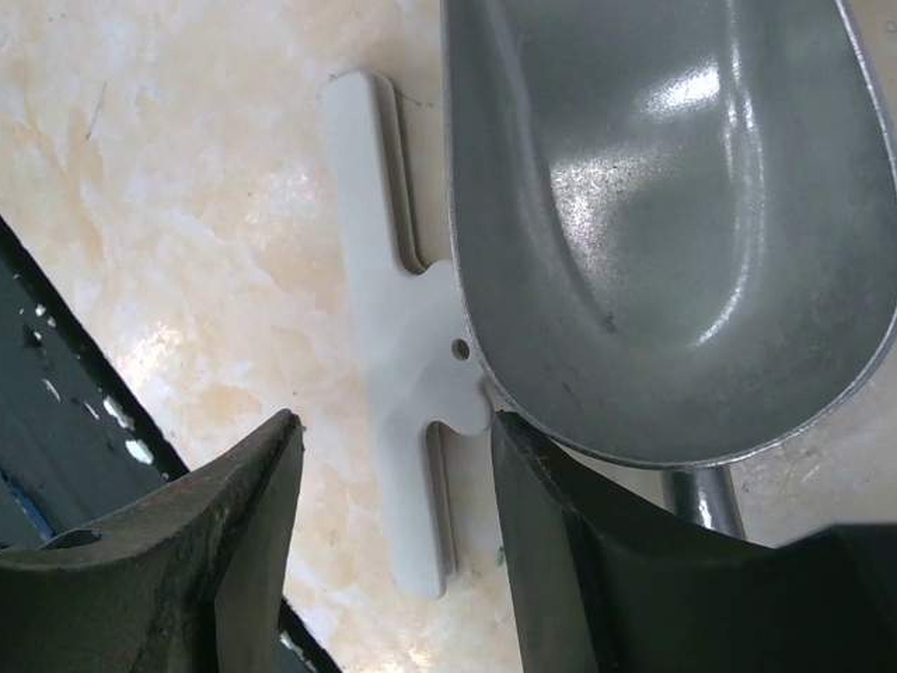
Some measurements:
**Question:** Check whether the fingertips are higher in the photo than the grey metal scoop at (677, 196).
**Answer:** no

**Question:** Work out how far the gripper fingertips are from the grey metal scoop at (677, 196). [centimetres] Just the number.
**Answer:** 8.5

